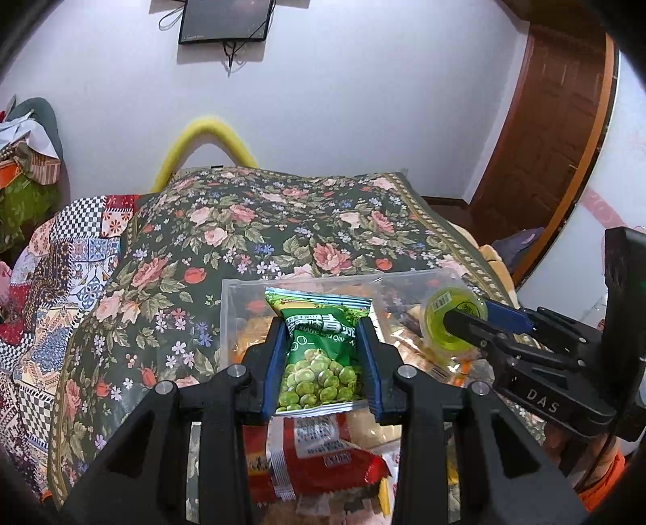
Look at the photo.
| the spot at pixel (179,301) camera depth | 242 millimetres |
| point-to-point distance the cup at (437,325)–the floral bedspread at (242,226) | 280 millimetres |
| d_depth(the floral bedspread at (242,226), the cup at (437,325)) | 169 millimetres |
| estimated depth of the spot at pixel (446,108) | 1308 millimetres |
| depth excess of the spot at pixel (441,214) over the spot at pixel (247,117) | 809 millimetres |
